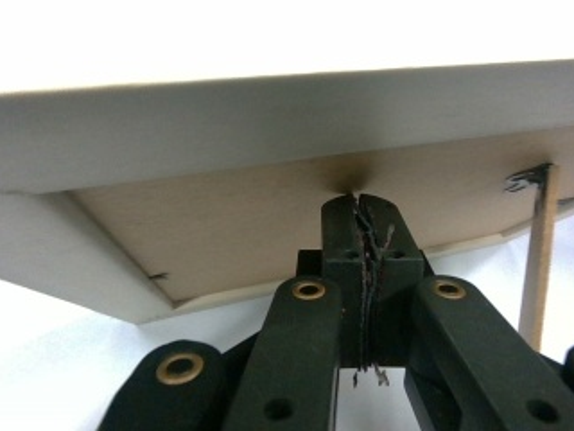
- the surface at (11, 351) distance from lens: 20.4 cm.
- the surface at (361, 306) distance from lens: 8.1 cm.
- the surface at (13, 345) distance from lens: 20.6 cm.
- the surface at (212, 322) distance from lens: 21.8 cm.
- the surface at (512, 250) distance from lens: 26.1 cm.
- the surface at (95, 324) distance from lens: 21.6 cm.
